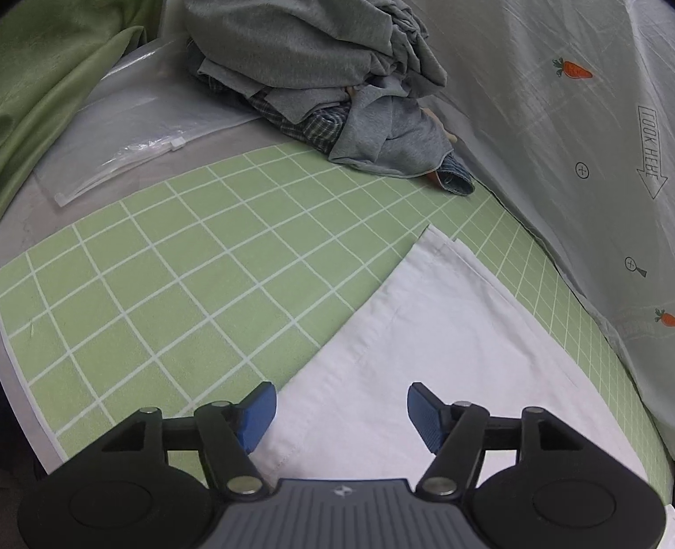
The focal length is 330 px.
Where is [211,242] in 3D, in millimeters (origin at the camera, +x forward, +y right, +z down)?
(247, -99, -27)

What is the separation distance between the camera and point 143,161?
0.881ft

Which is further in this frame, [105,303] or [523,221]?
[523,221]

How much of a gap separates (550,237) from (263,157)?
0.51 meters

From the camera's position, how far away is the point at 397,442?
0.670ft

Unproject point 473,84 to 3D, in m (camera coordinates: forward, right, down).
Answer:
(0.506, 0.247, -0.357)

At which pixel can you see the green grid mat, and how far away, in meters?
(188, 277), 0.222 meters

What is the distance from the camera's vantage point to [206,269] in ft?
0.76

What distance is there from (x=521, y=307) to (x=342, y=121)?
0.30m

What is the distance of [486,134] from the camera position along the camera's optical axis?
0.54 metres

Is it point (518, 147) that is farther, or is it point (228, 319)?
point (518, 147)

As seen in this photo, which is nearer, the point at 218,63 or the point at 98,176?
the point at 98,176

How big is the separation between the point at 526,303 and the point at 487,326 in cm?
12.9

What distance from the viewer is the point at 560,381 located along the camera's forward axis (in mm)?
316

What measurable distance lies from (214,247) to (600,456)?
0.850 ft

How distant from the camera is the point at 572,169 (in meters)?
0.45

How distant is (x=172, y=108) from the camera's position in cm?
33.3

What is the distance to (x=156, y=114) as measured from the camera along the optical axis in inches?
12.47
